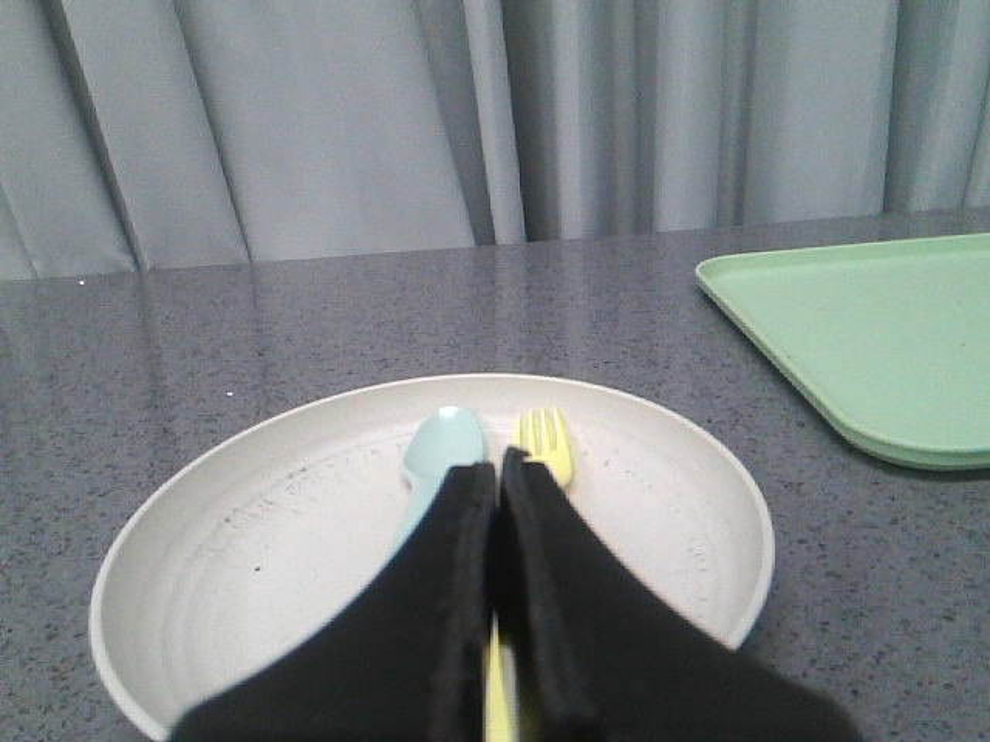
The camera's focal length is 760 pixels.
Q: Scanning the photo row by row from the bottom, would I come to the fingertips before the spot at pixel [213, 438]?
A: yes
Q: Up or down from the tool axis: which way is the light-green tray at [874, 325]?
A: down
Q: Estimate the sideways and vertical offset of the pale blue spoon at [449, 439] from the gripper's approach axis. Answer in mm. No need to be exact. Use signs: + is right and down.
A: (-16, 76)
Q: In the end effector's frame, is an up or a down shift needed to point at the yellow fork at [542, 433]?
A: down
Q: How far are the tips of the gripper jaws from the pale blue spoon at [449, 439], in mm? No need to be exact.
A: 196
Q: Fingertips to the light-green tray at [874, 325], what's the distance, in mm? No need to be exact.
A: 371
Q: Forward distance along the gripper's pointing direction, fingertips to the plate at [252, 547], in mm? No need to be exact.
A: 131
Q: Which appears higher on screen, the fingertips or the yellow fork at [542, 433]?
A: the yellow fork at [542, 433]
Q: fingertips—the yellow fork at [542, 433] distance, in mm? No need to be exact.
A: 198
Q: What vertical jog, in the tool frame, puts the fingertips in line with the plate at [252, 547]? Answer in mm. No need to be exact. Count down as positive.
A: 91
